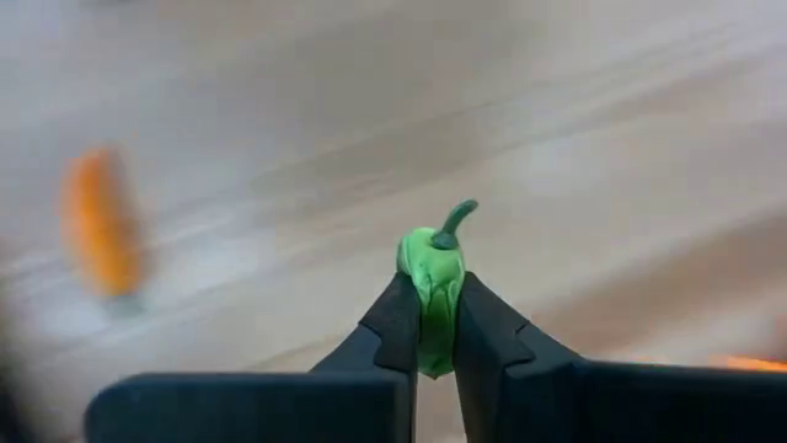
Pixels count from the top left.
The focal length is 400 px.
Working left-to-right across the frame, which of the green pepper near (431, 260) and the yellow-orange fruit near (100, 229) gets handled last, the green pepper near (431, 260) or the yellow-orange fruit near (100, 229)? the green pepper
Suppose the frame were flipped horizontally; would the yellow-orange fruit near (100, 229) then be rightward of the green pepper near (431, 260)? yes
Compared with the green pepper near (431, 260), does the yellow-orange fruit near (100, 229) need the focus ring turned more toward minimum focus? no
